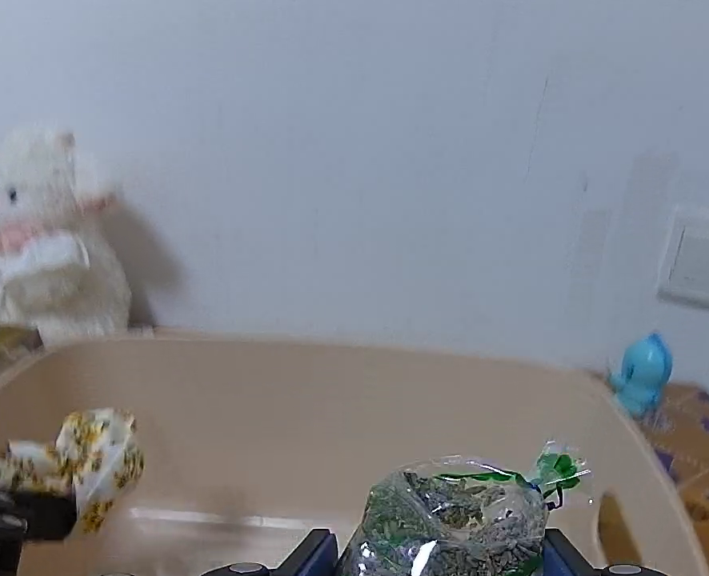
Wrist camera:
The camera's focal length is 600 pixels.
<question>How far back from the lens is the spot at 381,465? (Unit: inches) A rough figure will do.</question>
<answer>Maybe 12in.</answer>
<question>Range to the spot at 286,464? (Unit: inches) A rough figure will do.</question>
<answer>That's 12in.</answer>
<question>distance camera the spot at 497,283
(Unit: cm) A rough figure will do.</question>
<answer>About 54cm from the camera.</answer>
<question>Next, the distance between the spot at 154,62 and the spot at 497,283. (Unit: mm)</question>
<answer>Roughly 385mm in a straight line.</answer>
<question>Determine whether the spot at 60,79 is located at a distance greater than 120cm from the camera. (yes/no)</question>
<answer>No</answer>
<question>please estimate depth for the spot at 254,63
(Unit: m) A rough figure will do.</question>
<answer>I'd estimate 0.50m.</answer>
